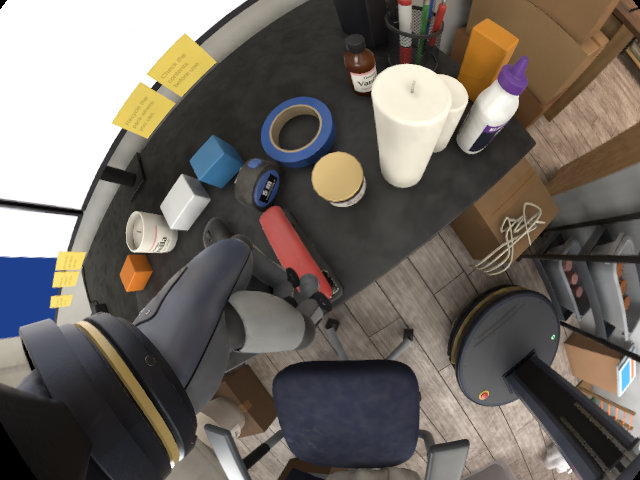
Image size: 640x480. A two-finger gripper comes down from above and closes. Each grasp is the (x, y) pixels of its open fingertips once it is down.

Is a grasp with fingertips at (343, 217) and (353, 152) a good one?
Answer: Yes

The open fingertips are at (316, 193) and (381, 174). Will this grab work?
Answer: No

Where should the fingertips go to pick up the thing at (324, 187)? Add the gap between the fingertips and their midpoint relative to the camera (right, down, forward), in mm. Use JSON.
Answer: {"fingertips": [[328, 214], [342, 151]], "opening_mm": 89, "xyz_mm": [21, -76, 308]}

